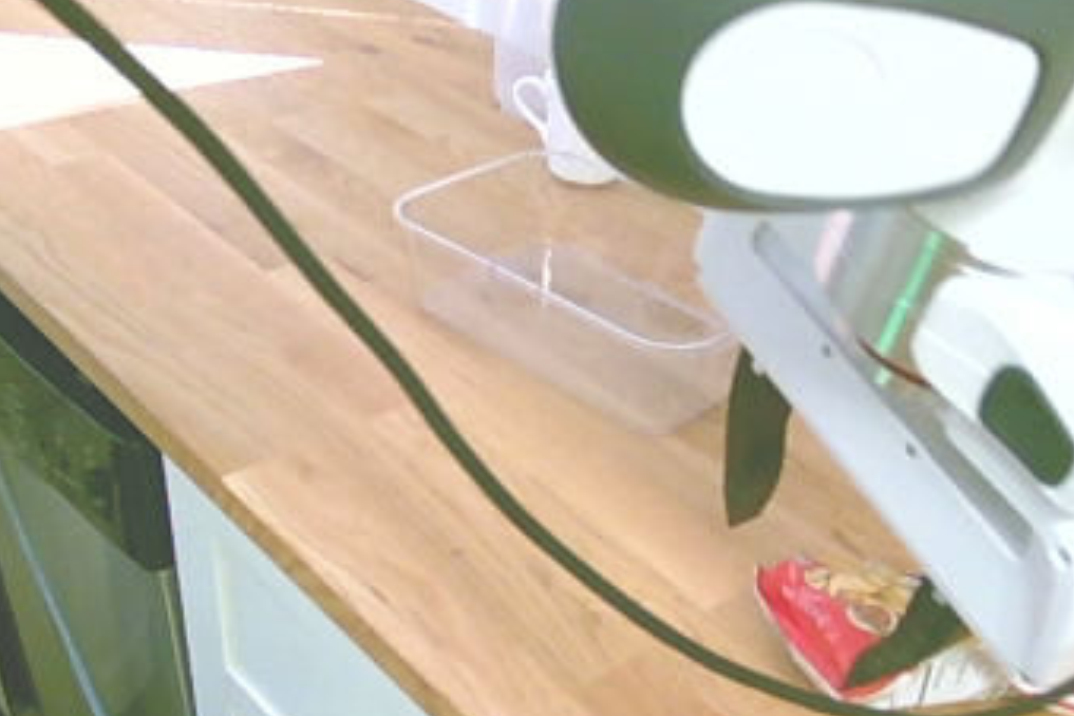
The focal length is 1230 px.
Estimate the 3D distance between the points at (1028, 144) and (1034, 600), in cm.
15.1
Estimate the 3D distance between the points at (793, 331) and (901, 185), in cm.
16.2
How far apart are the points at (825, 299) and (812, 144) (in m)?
0.158
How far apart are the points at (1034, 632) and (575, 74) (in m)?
0.214
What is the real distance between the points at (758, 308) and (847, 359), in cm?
4.7
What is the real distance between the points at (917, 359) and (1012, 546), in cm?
6.6
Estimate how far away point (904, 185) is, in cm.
26.0
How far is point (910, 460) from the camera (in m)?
0.388
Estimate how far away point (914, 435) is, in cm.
38.3
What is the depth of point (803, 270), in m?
0.411
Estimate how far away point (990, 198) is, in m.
0.266
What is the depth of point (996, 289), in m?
0.313
